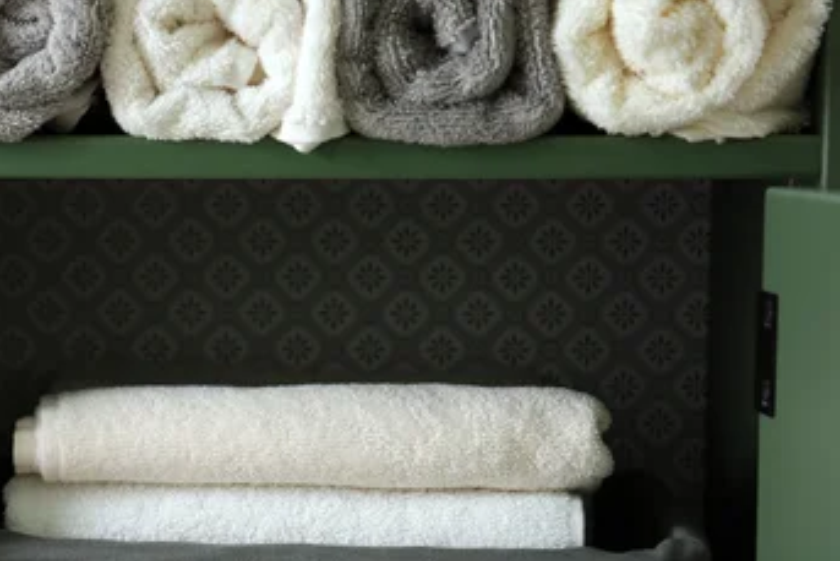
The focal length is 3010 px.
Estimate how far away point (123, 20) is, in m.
1.430
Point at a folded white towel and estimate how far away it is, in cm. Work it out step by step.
Pixel: (324, 439)
Opposite edges: (15, 434), (608, 449)
Apparent span = √((608 - 15)² + (449 - 434)²) = 593 px
Physical span ≈ 29.6 cm
Distance from the camera = focal length × physical span / apparent span = 3010 × 29.6 / 593 = 150.2 cm
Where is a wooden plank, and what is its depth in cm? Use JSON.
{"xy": [351, 158], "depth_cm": 143.8}
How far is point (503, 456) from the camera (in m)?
1.497
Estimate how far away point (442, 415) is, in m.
1.506
